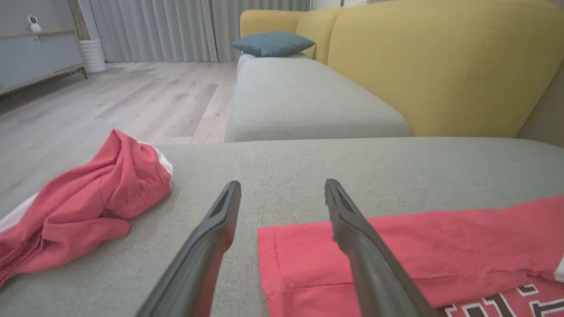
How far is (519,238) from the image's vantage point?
0.686 feet

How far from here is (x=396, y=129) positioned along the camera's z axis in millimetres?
648

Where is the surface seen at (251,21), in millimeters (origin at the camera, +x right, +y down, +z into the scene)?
(-354, -1696, 2441)

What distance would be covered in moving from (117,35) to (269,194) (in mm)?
4139

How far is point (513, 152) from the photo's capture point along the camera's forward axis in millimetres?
416

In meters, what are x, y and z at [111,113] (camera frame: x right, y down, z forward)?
(-1.223, -0.394, 1.504)

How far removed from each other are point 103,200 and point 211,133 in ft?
3.739

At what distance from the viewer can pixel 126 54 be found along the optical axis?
317.2 centimetres

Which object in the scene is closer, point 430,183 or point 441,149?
point 430,183

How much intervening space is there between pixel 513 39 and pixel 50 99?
2866 mm

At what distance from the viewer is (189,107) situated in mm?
1637

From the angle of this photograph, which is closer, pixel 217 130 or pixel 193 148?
pixel 193 148

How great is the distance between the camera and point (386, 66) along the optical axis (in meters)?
0.827

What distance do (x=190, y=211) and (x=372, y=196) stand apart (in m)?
0.232

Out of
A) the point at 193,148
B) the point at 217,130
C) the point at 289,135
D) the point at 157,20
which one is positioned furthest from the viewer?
the point at 157,20

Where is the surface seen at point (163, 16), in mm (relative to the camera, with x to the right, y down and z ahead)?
(-1701, -2170, 2983)

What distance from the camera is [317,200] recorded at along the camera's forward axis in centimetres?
27.8

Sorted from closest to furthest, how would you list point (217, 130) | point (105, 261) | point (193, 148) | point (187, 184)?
point (105, 261)
point (187, 184)
point (193, 148)
point (217, 130)

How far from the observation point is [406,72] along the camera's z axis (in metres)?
0.716

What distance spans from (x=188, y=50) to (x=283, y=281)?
12.779ft

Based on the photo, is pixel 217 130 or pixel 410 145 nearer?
pixel 410 145

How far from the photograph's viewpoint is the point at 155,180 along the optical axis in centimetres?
25.4

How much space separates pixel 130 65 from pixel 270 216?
150.54 inches
